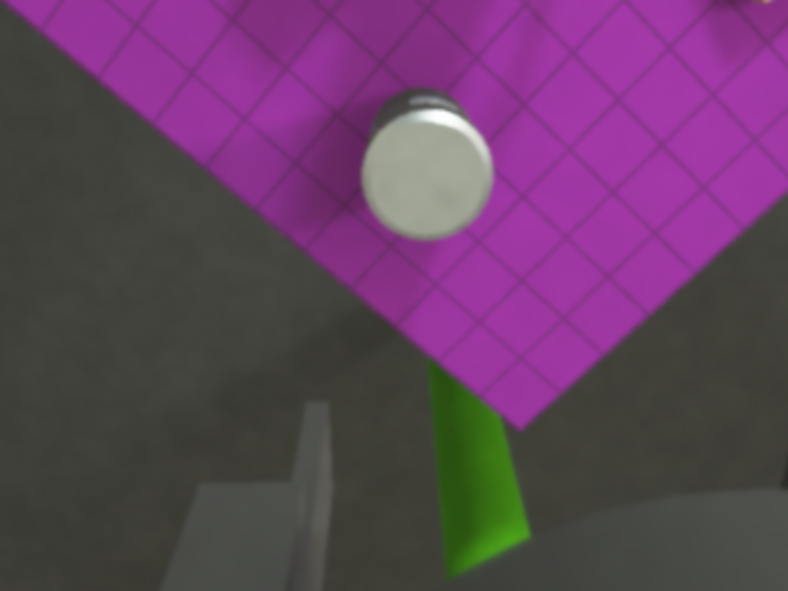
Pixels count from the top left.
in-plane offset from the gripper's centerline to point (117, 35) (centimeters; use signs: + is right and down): (-20, -4)
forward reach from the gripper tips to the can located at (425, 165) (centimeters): 26
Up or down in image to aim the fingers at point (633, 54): up
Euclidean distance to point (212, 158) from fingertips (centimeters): 41
